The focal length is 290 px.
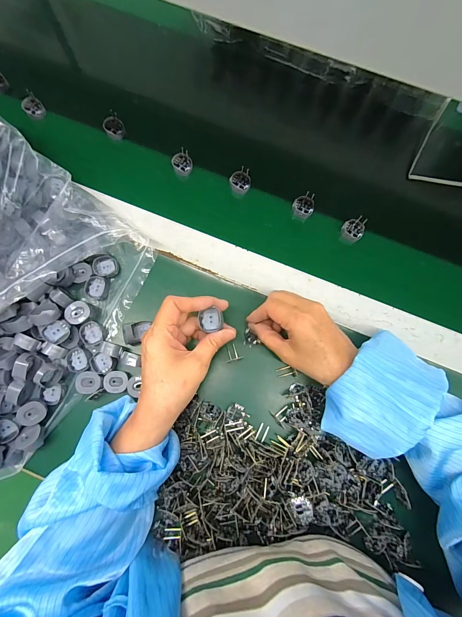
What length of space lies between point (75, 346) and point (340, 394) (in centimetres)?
30.1

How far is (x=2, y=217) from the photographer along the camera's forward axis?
0.317 m

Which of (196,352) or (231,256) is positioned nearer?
(196,352)

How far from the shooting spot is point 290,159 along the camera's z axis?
621mm

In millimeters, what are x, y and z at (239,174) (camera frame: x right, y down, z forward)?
(13, -189, 410)

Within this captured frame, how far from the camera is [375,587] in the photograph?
23.3 cm

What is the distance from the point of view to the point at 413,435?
0.260 m

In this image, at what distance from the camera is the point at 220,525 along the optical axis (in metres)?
0.320

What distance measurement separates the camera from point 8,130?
1.074 ft

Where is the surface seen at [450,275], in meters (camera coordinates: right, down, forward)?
(0.299, -0.044, 0.393)

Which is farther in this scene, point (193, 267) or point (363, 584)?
point (193, 267)

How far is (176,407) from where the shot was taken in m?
0.271

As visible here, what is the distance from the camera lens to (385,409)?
268mm

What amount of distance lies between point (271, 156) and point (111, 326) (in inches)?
19.77

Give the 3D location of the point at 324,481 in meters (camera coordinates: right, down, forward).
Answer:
(0.098, 0.181, 0.305)

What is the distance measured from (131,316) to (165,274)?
6.8 cm

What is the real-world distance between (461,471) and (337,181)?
548 mm

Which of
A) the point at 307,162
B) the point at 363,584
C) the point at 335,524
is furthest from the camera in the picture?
the point at 307,162

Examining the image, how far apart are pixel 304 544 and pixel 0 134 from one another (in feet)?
1.753

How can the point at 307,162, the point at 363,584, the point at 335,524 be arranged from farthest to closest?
the point at 307,162
the point at 335,524
the point at 363,584

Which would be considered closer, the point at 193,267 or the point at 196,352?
the point at 196,352

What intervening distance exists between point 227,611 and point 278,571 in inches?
1.92

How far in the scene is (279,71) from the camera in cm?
51.4
